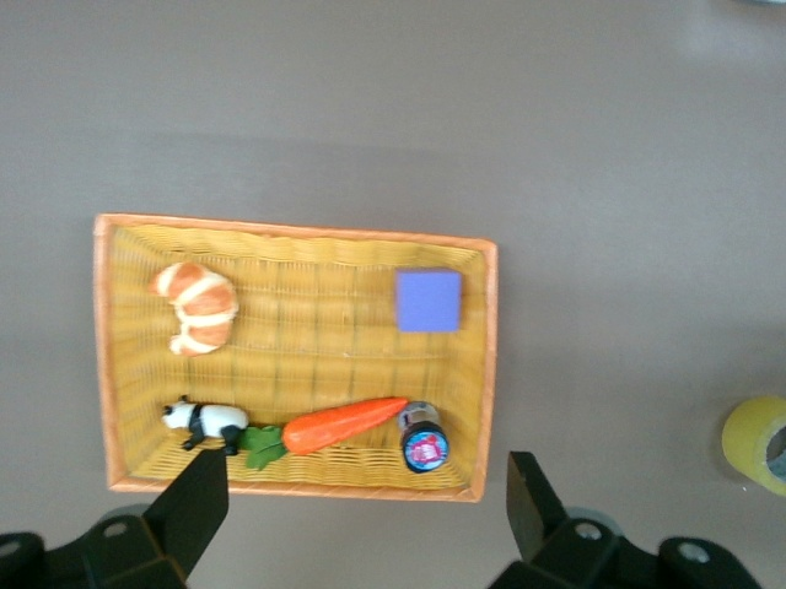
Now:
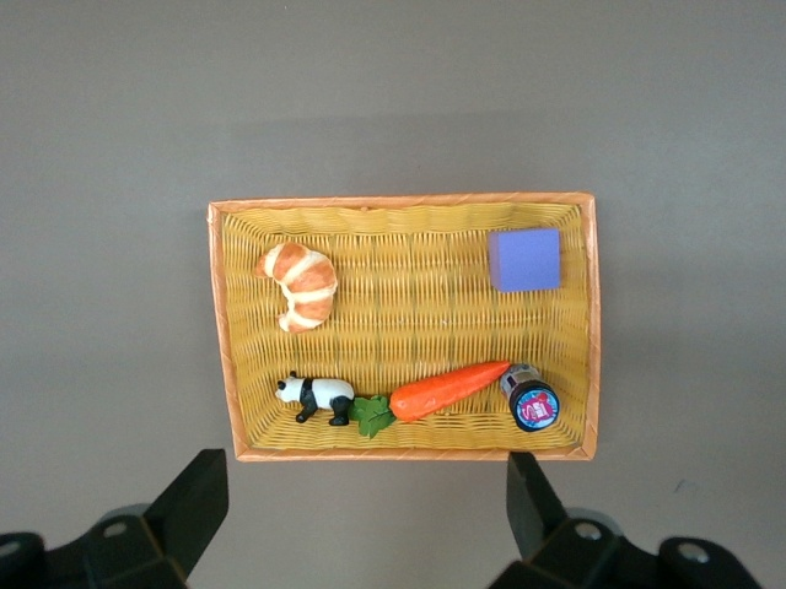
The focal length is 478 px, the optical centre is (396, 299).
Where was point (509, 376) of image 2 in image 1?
[405, 413]
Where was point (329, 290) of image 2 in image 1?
[226, 315]
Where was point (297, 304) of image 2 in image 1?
[191, 328]
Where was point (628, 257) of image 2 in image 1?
[529, 303]
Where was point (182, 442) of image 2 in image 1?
[54, 465]
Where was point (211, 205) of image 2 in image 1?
[101, 217]
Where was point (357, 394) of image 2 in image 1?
[251, 423]
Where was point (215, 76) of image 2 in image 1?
[122, 79]
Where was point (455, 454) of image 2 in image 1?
[343, 491]
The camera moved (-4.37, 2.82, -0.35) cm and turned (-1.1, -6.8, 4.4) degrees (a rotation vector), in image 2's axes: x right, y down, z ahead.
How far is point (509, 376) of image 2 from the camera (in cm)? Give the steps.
Match in image 1: (405, 413)
Lens distortion: small
Corrected for the turn = (405, 413) rotated by (1.1, 6.8, -4.4) degrees = (470, 401)
Shift in x = 470 - 509 = -39 px
Pixels from centre = 470 - 396 = 74 px
Depth = (focal length * move right - pixels from centre * move ahead) / shift = (478 * (-4.37) - 74 * (-0.35)) / (-39) = (-2088.86 - (-25.9)) / (-39) = -2062.96 / (-39) = 52.9 cm
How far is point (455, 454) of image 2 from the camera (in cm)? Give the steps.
Match in image 1: (343, 491)
Lens distortion: small
Corrected for the turn = (343, 491) rotated by (1.1, 6.8, -4.4) degrees = (414, 481)
Shift in x = 414 - 455 = -41 px
Pixels from centre = 414 - 396 = 18 px
Depth = (focal length * move right - pixels from centre * move ahead) / shift = (478 * (-4.37) - 18 * (-0.35)) / (-41) = (-2088.86 - (-6.3)) / (-41) = -2082.56 / (-41) = 50.8 cm
